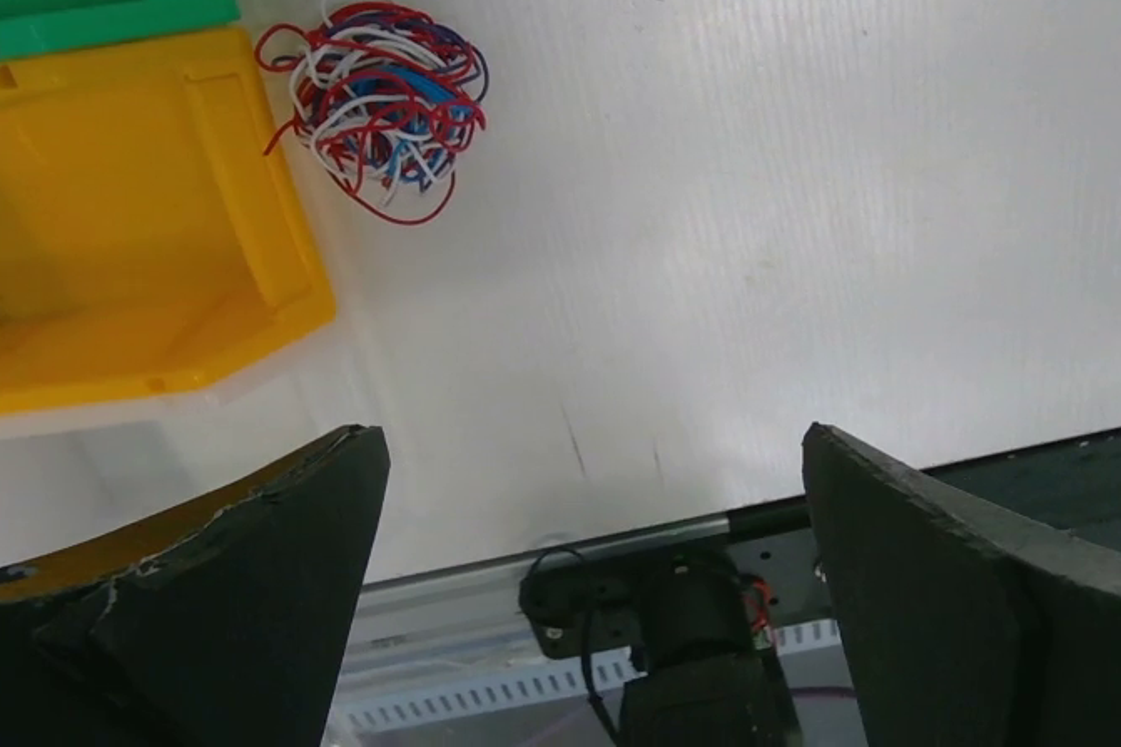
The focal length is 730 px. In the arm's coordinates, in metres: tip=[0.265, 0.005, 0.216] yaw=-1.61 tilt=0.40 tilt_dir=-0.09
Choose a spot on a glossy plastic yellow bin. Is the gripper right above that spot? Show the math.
Glossy plastic yellow bin: pixel (104, 271)
Going straight down, the gripper lands at: (590, 190)
Offset right in the image ≈ -0.226 m
Offset up in the image ≈ -0.036 m
Image right, in the arm's axes = (cos(yaw), sin(yaw)) = (cos(-1.61), sin(-1.61)) = (-0.039, -0.999)
Image up, in the arm's axes = (-sin(yaw), cos(yaw)) = (0.999, -0.039)
Move = offset right × image right + offset up × image up = -0.226 × (-0.039, -0.999) + (-0.036) × (0.999, -0.039) = (-0.027, 0.227) m
Target = tip + move = (0.265, 0.005) + (-0.027, 0.227) = (0.238, 0.232) m
Length of the move = √((-0.027)² + 0.227²) = 0.229 m
Lined up (within 0.02 m)? 0.229 ≥ 0.02, so no
